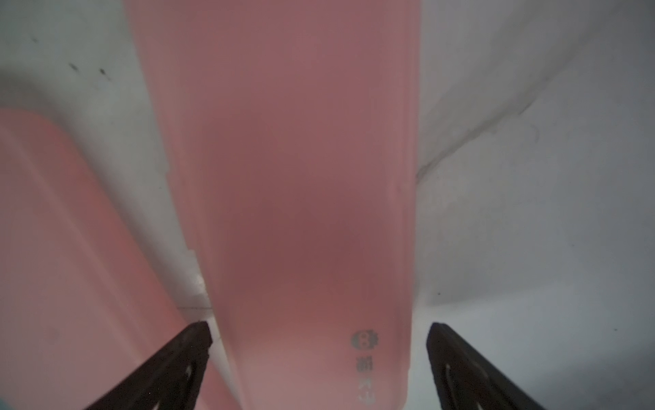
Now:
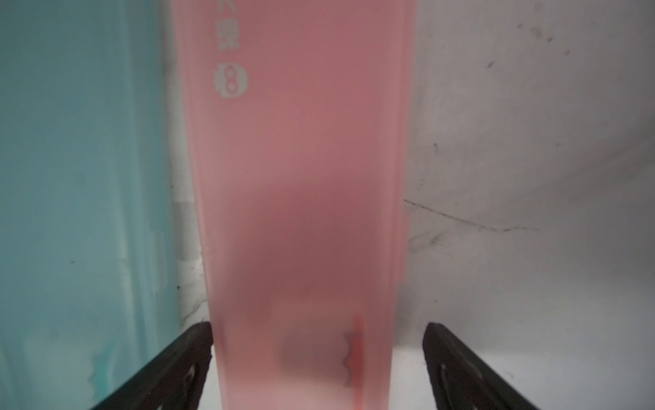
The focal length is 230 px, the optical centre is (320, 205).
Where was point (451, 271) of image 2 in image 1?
[270, 350]
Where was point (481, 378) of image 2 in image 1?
on the gripper
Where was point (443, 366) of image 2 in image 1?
on the gripper
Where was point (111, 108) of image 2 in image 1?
out of view
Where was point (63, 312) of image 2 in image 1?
out of view
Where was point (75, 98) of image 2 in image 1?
out of view
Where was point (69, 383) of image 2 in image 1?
out of view
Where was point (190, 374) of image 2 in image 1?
on the gripper
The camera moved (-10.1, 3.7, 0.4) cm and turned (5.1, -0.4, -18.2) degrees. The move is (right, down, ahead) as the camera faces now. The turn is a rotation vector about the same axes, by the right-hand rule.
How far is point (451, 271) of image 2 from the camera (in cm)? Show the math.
Match in image 1: (270, 350)
Lens distortion: small, but non-square pixels can throw off triangulation
Depth: about 10.0 cm
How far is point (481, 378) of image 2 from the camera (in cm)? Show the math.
Match in image 1: it moves with the camera, so can't triangulate
Depth: about 6.6 cm
